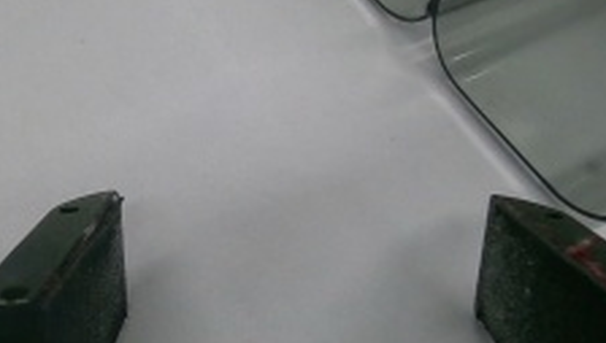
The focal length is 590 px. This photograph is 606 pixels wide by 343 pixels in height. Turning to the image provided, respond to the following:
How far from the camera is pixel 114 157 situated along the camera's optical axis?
0.120 meters

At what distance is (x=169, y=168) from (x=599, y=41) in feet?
0.359

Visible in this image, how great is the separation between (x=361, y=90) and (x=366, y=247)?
0.040 metres

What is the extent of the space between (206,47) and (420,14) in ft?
0.174

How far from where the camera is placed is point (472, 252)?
0.118 meters

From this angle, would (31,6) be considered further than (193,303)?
Yes

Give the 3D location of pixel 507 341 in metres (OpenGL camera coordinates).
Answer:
(0.030, -0.026, -0.090)

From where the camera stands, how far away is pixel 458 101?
139 millimetres

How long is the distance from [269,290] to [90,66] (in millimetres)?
68

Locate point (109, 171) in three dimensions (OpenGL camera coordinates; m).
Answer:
(-0.040, 0.000, -0.119)

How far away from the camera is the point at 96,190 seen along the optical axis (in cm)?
11.6

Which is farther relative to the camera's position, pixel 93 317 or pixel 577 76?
pixel 577 76

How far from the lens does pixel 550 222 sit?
86mm

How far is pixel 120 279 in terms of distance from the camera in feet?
0.302

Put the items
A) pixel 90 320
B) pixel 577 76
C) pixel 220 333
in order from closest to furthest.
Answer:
1. pixel 90 320
2. pixel 220 333
3. pixel 577 76

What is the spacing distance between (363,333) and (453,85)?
0.065 m

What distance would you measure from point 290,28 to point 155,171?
2.04 inches

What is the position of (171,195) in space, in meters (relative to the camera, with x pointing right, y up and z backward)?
(-0.027, -0.005, -0.117)

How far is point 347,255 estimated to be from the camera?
115mm

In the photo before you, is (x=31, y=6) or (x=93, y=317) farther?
(x=31, y=6)

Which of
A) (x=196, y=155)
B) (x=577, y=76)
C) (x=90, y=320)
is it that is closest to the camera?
(x=90, y=320)

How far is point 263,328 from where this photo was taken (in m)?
0.105

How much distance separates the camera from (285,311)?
107 millimetres
